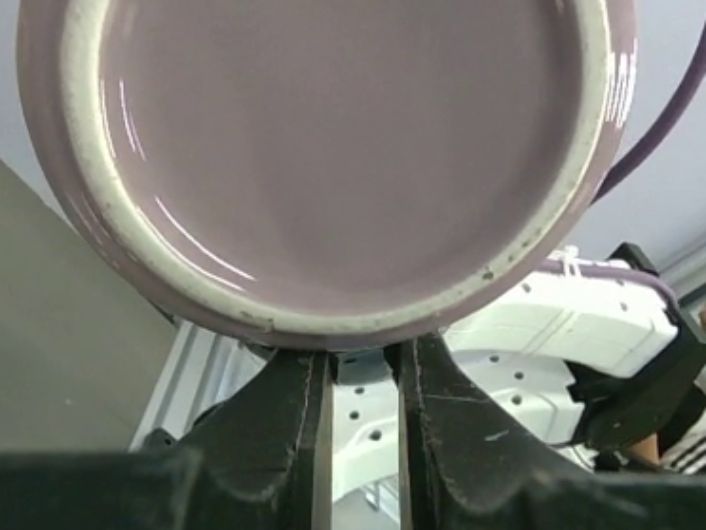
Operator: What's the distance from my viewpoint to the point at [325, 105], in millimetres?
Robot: about 96 millimetres
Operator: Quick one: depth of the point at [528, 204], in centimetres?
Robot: about 10.1 centimetres
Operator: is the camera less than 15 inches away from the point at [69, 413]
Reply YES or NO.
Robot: NO
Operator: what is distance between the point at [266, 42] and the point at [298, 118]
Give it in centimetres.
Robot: about 1.1 centimetres
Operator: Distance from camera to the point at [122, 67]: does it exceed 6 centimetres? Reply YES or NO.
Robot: YES
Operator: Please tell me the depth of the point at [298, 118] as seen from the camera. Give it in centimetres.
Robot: about 9.7 centimetres
